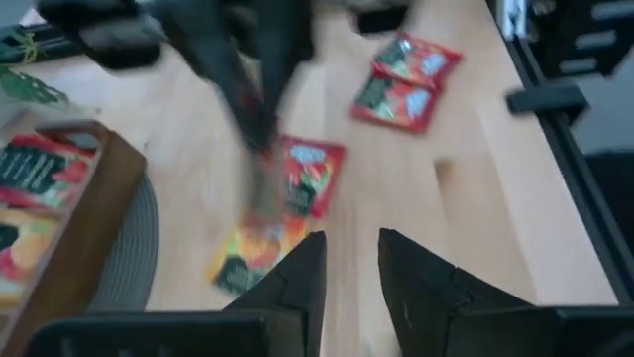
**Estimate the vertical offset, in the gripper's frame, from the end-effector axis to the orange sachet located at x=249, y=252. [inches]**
3.4 inches down.

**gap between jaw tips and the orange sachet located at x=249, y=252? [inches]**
~6.6 inches.

